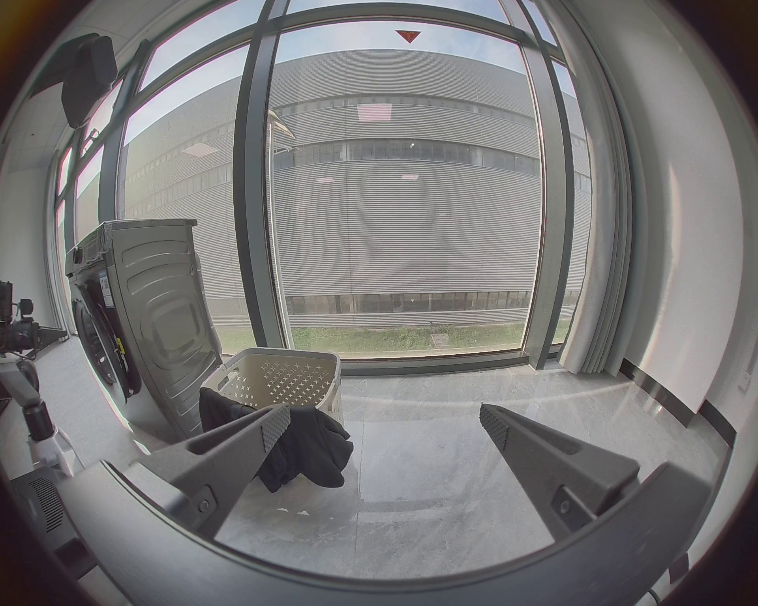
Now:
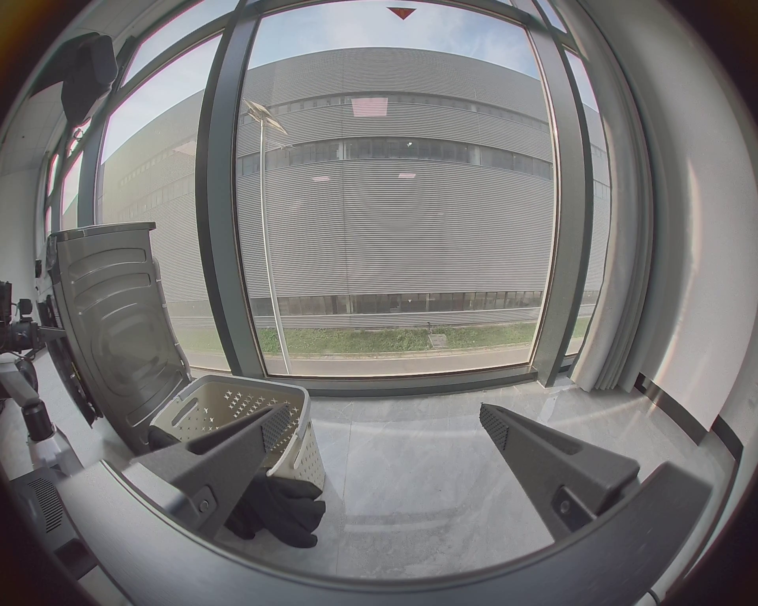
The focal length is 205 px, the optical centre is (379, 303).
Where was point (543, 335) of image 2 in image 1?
[532, 325]
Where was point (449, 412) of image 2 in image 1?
[449, 388]
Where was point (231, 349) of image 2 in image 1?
[262, 334]
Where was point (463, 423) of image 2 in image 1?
[462, 396]
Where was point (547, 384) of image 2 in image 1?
[538, 367]
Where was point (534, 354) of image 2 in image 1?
[525, 341]
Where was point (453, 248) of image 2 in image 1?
[452, 247]
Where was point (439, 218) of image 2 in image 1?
[441, 222]
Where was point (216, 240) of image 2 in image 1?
[251, 237]
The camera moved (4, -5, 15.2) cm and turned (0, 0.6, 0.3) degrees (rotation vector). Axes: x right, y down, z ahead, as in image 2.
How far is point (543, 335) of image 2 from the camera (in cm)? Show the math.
In image 1: (532, 325)
Lens distortion: too large to triangulate
Depth by eye: about 85.5 cm
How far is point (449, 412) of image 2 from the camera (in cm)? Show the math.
In image 1: (449, 388)
Lens distortion: too large to triangulate
Depth by eye: about 77.2 cm
